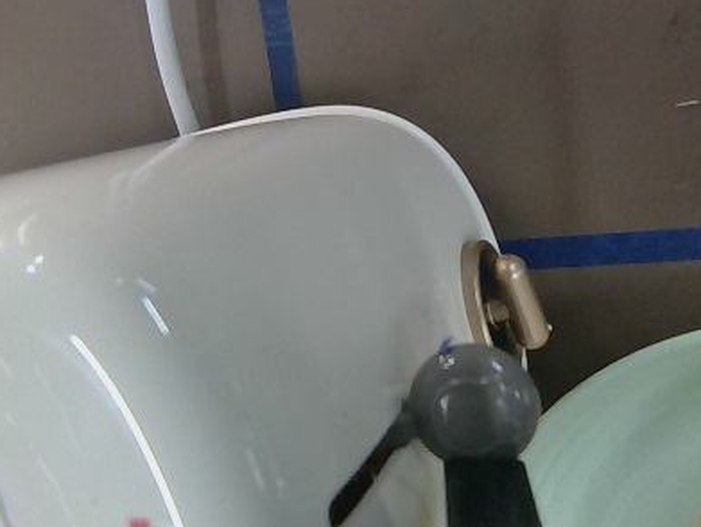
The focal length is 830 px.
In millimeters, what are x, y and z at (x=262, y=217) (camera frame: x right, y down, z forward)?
(-16, -9, 156)

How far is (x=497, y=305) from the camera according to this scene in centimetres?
22.0

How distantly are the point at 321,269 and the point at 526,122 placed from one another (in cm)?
11.8

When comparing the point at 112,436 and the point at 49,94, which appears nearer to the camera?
the point at 112,436

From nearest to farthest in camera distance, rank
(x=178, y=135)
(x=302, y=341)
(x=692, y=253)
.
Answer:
(x=302, y=341) < (x=692, y=253) < (x=178, y=135)

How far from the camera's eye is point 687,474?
10.13 inches

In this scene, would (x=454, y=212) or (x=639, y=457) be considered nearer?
(x=454, y=212)

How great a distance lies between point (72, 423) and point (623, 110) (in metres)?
0.179

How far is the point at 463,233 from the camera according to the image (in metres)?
0.227

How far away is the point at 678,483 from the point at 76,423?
200 mm

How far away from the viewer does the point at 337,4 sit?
0.263 m

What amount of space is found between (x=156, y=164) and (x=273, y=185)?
0.075ft

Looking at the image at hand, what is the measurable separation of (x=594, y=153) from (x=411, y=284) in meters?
0.093

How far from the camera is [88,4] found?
11.67 inches

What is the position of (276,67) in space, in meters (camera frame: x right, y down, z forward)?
(-0.025, -0.066, 0.276)

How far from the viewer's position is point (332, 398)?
14.6 centimetres

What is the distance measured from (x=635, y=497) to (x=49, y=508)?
0.638 ft

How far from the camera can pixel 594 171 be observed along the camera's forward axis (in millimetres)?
247

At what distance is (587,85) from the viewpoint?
0.242 m

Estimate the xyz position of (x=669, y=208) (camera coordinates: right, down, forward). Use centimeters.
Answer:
(9.6, -1.6, 24.2)

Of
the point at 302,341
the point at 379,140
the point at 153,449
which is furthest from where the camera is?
the point at 379,140

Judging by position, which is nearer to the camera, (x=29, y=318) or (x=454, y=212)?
(x=29, y=318)

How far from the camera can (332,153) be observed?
19.5cm
